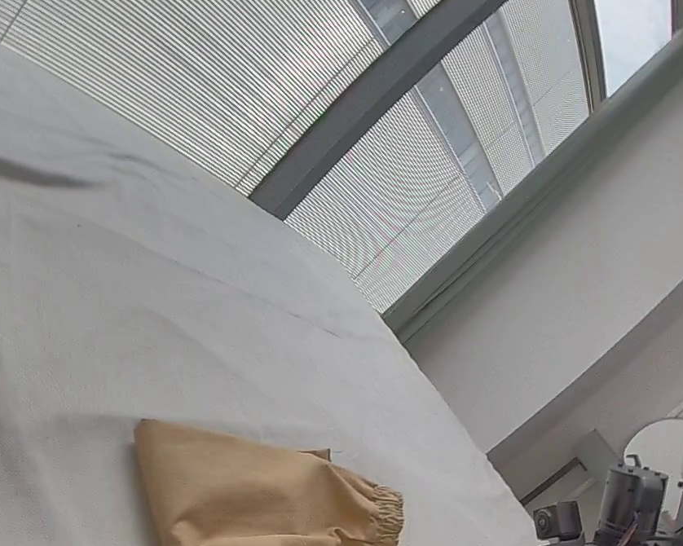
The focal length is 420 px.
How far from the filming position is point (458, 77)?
1.596 meters

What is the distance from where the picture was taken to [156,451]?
0.810 ft

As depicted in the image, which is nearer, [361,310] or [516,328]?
[361,310]

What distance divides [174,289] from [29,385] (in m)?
0.267

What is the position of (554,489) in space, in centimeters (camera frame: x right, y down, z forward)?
(126.9, 120.0, 208.3)

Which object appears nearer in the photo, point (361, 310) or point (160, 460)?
point (160, 460)

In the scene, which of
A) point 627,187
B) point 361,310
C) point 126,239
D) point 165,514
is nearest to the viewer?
point 165,514

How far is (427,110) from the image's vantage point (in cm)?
162.6

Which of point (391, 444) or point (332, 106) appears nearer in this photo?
point (391, 444)

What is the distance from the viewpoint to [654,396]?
2.101 m

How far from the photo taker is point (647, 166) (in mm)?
1949

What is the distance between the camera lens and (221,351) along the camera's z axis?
466 mm

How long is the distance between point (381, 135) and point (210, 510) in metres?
1.536

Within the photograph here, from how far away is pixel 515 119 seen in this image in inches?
74.62

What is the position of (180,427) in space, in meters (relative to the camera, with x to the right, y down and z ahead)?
(-0.115, 0.105, 0.271)

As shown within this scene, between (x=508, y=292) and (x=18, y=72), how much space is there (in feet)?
6.897

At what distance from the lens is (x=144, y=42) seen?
102.5 cm

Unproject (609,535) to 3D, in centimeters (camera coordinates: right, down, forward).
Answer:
(24.6, 22.1, 29.1)

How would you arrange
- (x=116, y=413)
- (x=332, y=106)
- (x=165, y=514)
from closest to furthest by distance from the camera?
(x=165, y=514) → (x=116, y=413) → (x=332, y=106)

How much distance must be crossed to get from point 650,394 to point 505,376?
105.4 cm

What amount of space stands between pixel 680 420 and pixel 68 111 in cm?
301.7

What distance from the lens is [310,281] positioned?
107.7 cm

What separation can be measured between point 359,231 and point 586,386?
1.464m
